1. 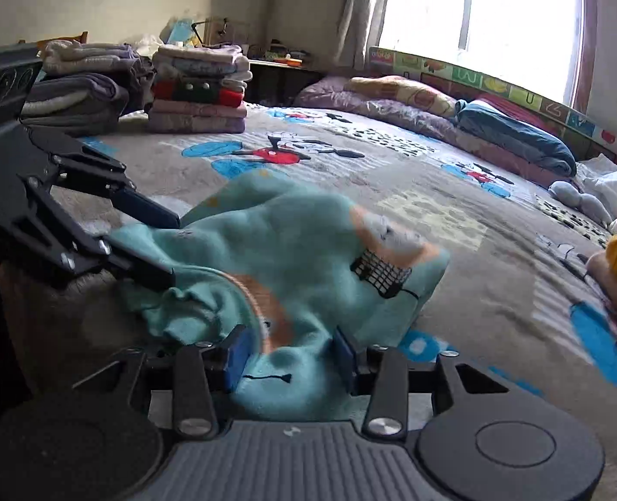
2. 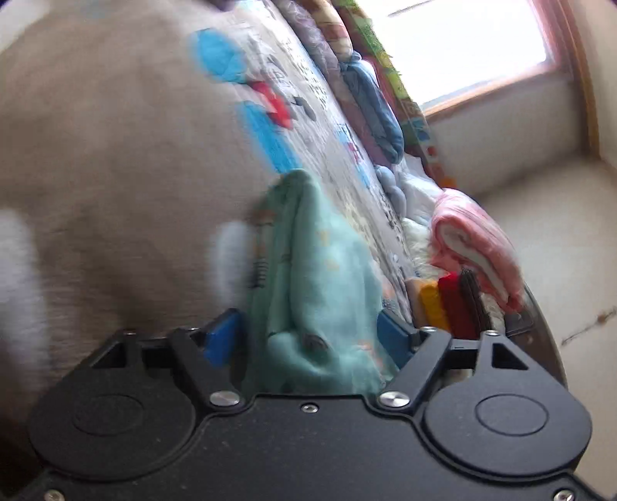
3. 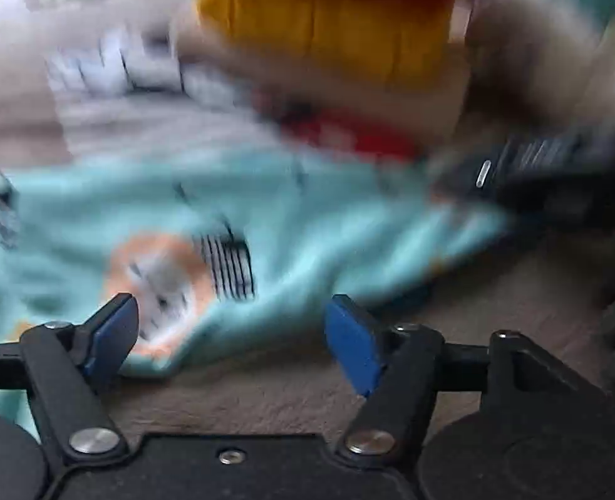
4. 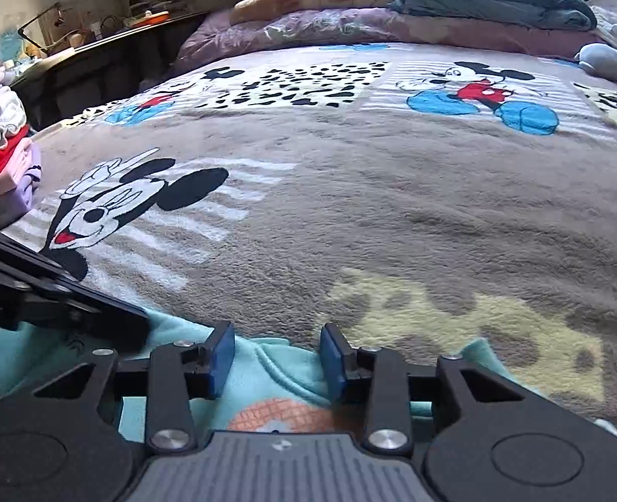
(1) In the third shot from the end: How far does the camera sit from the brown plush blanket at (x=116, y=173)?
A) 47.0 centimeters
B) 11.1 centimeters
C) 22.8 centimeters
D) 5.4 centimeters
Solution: B
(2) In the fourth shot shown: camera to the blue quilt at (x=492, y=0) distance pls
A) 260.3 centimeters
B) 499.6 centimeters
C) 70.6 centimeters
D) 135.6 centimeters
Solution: C
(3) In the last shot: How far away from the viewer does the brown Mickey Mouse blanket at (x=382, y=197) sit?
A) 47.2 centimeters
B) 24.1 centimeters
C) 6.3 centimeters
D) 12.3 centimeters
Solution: B
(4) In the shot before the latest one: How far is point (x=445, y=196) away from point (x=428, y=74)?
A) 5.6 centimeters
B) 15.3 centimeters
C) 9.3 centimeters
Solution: C
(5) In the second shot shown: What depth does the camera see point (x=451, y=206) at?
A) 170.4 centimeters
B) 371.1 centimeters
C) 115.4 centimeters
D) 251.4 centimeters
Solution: C
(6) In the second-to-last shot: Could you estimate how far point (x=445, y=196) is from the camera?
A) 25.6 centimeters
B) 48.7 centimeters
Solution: A
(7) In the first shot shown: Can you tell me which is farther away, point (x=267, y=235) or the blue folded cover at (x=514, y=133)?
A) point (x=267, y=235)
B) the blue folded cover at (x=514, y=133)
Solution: B
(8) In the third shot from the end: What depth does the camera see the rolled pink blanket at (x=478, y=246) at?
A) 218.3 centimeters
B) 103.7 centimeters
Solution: B
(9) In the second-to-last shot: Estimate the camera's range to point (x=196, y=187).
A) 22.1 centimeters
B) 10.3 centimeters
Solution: A
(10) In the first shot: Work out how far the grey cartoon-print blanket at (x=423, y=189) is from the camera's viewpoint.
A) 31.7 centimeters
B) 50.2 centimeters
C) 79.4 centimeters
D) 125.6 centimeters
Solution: B
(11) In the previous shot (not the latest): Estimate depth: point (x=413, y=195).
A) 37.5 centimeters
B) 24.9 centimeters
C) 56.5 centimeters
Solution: B
